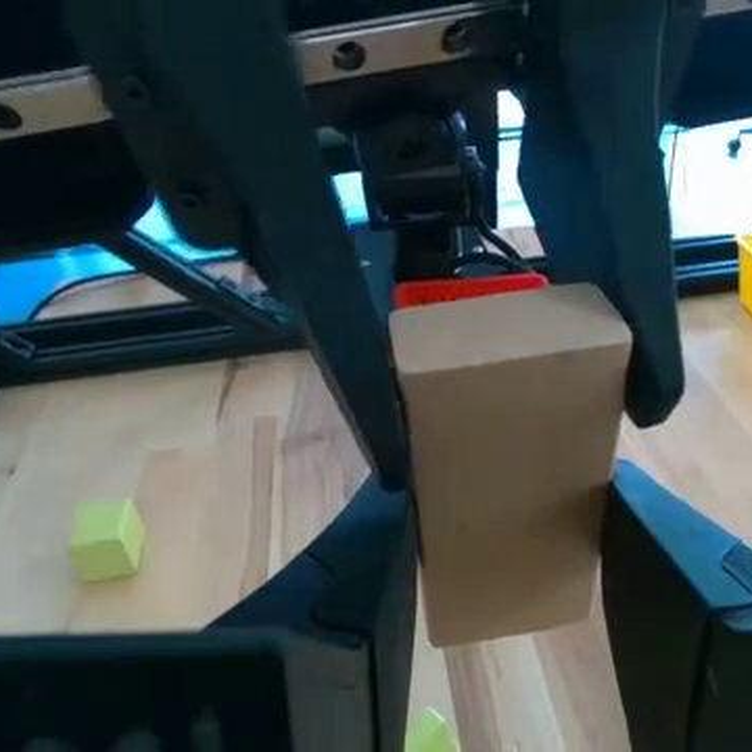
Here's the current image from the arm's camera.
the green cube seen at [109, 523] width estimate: 0.037 m.
